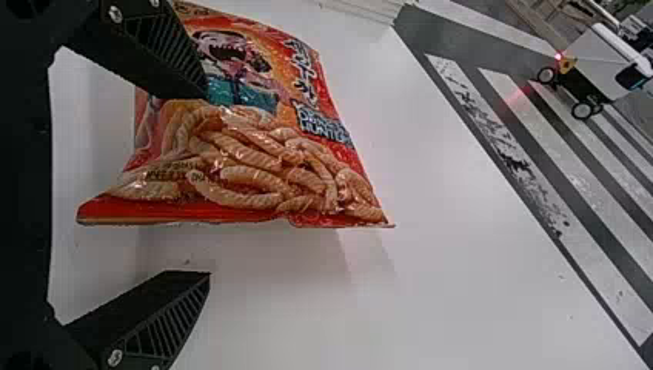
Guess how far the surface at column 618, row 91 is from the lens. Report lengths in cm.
335.5 centimeters
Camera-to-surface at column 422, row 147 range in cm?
38.1 centimeters
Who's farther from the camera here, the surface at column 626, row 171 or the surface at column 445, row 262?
The surface at column 626, row 171
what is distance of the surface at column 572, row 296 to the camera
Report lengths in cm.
34.0 centimeters
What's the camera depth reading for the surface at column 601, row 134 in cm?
369.1 centimeters
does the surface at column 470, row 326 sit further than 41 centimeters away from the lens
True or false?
False
